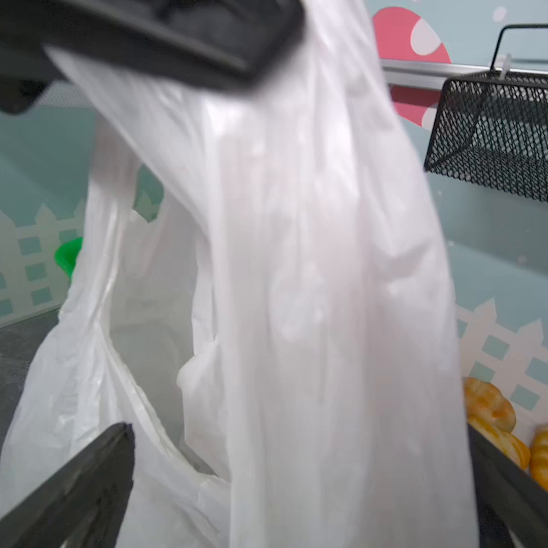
### distance gripper fingertips→the plastic bag near [270, 173]?
a. 76 mm b. 153 mm
a

